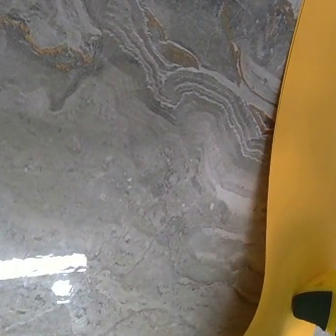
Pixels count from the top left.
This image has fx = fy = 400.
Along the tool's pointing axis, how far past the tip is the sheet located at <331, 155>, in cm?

10.7 cm.

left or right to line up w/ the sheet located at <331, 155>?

Right.

